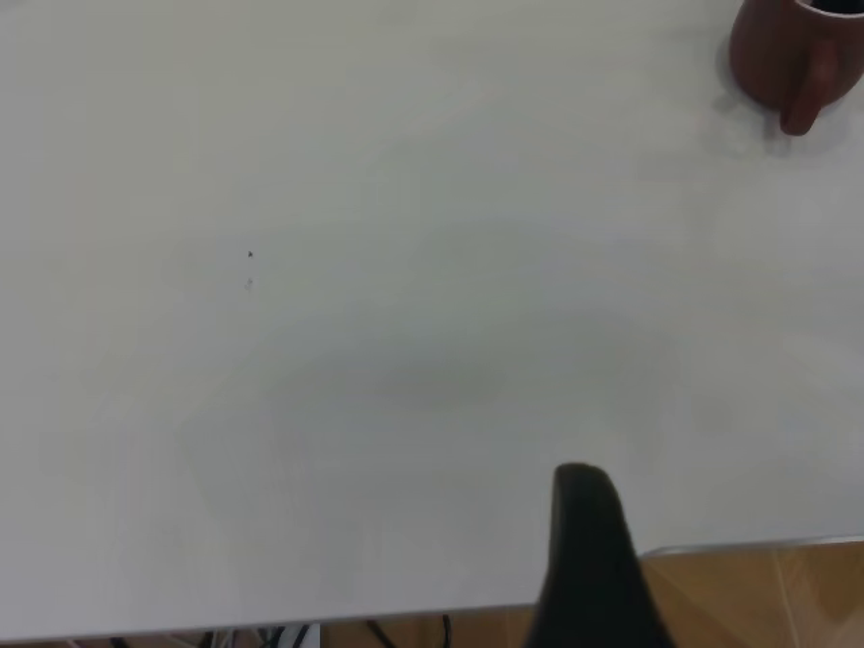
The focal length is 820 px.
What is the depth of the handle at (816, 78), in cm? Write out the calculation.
Real size ≈ 6.5 cm
Opposite edges: (792, 134), (832, 42)
Apparent size = sqrt((832 - 792)^2 + (134 - 42)^2) = 100 px
Distance = focal length * real size / apparent size = 820 * 6.5 / 100 = 53.3 cm
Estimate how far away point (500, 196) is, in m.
0.573
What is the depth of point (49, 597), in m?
0.473
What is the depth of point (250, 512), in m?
0.488
